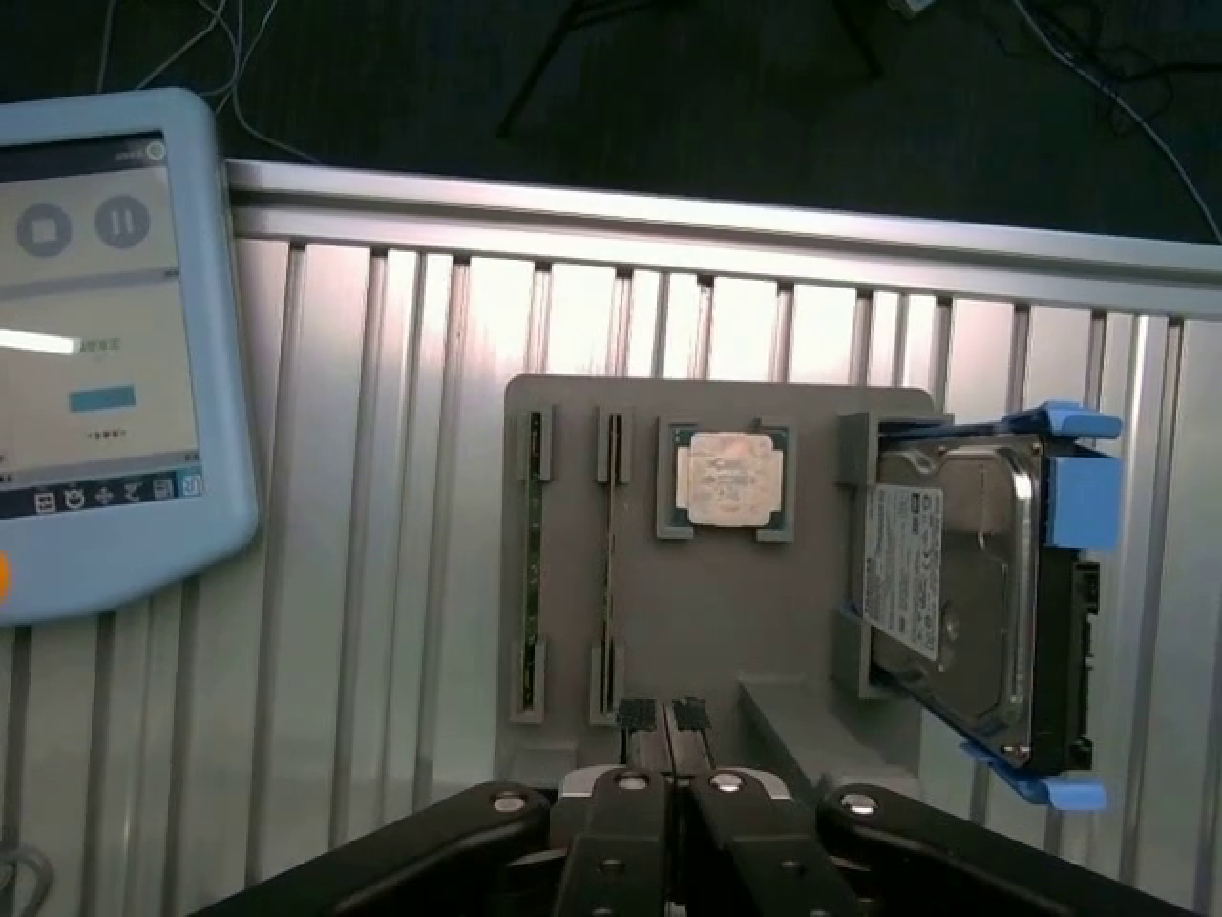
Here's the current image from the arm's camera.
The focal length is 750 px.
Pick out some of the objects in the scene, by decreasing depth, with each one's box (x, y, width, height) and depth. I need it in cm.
computer processor chip: [676, 432, 109, 95]; 34.7 cm
blue tablet controller: [0, 90, 260, 537]; 32.8 cm

